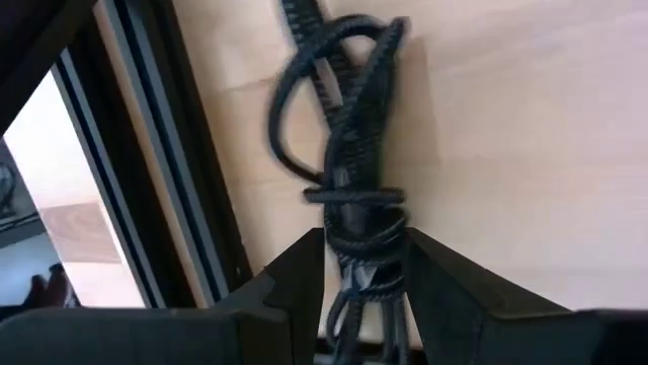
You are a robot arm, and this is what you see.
How far does the camera sit from the spot at pixel (390,330)? Measure in centimeters. Round it.
13
Which is the more faraway one, the spot at pixel (465,293) or the spot at pixel (407,115)?
spot at pixel (407,115)
Which sits further from the lens, the spot at pixel (315,300) or the spot at pixel (171,174)?
spot at pixel (171,174)
distance the spot at pixel (407,115) and the spot at pixel (130,67)
Measure in centimeters. Round it.
12
Roughly how far is the spot at pixel (465,293) from the spot at pixel (579,26) in the actual scene? Measure in centimeters. Round it.
9
